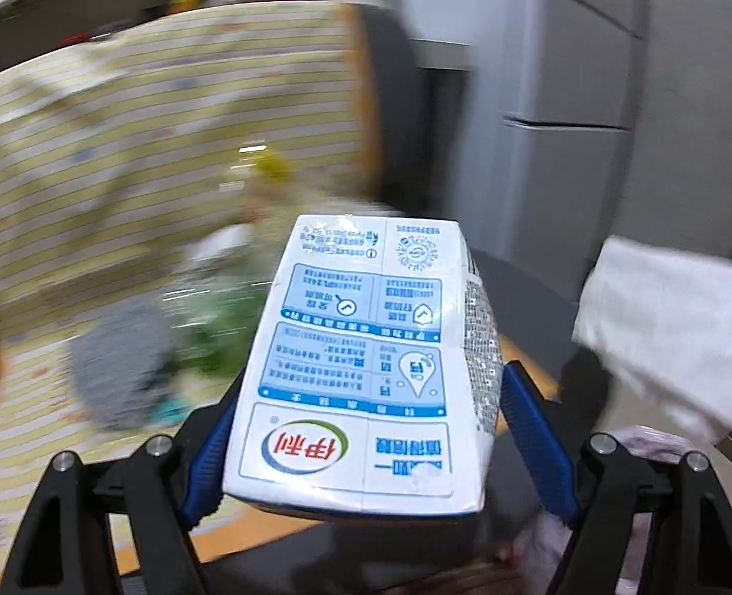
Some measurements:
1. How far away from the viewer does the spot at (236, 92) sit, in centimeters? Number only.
34.4
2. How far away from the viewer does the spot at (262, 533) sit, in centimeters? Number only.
19.2
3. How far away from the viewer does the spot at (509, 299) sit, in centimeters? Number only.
39.0
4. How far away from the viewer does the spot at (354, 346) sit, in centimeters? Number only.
10.5
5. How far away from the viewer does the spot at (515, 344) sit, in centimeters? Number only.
33.4
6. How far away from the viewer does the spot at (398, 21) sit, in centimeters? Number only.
41.3
